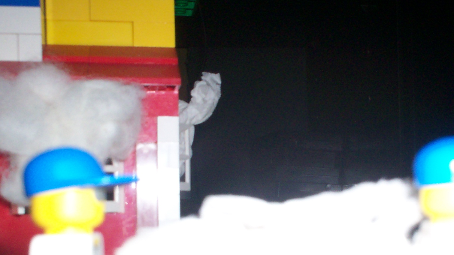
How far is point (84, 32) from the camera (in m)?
0.307
